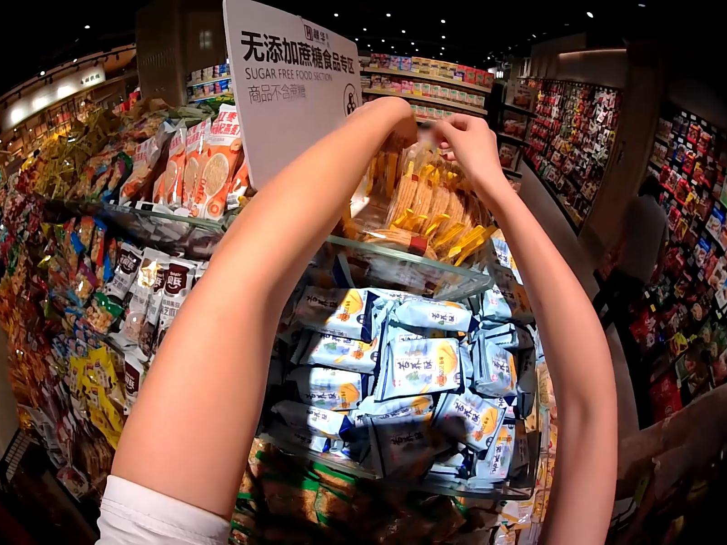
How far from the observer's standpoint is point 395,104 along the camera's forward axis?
0.812 feet

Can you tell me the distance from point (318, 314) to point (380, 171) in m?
0.23

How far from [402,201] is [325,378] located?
19.7 cm

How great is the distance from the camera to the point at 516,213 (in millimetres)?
221

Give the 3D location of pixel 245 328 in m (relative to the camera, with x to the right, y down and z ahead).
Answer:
(-0.054, 0.026, 0.118)

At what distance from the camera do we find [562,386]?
0.18 m

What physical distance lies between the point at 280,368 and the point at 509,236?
0.27 metres

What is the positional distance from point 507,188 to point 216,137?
33.2cm

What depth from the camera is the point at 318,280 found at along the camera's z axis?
0.967 ft

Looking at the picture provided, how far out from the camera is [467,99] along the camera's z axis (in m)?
2.03

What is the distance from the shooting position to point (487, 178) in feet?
0.78

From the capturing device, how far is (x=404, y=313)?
0.25m

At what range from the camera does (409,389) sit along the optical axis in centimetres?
22.7

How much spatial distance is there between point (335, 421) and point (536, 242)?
0.25m

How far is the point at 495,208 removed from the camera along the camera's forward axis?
23.9cm

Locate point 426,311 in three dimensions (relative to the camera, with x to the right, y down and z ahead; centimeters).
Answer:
(5.7, 3.5, 24.6)

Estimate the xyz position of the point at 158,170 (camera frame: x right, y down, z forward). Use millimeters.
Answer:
(-338, -177, 353)

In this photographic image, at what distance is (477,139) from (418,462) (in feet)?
1.08
